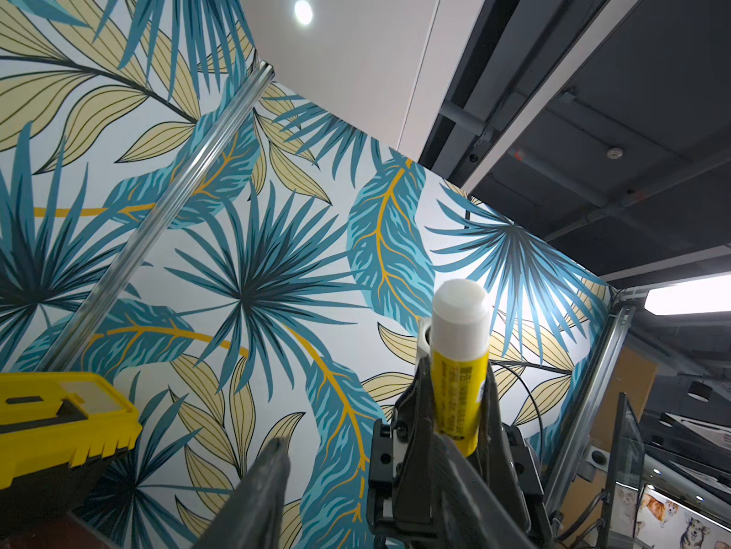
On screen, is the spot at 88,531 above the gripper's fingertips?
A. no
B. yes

A

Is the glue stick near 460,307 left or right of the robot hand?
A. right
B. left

A

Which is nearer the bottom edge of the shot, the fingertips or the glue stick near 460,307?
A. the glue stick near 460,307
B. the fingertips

B

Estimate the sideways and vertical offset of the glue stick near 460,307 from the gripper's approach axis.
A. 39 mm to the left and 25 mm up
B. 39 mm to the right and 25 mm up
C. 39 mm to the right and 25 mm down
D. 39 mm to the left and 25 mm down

B

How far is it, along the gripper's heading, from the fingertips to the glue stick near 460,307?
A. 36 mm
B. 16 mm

A

